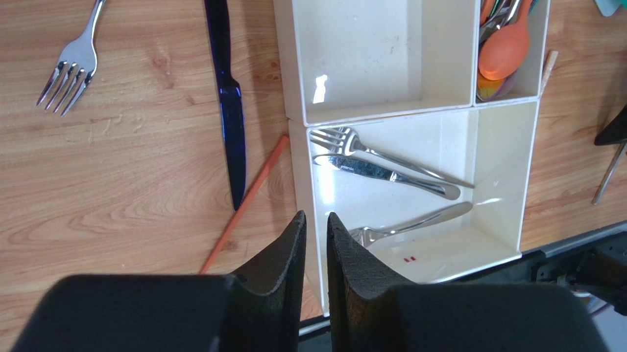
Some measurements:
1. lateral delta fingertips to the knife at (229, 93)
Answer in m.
0.077 metres to the left, roughly.
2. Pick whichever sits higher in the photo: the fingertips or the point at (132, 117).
In the photo, the point at (132, 117) appears higher than the fingertips.
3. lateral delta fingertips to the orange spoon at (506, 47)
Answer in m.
0.154 metres to the right, roughly.
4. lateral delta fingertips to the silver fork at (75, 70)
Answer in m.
0.185 metres to the left, roughly.
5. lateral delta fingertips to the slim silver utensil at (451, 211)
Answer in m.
0.161 metres to the right, roughly.
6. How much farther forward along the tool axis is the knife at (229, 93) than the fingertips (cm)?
The knife at (229, 93) is 15.1 centimetres ahead.
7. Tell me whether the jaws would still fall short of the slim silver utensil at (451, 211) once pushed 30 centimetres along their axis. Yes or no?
No.
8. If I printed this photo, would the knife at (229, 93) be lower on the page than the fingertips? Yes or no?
No.
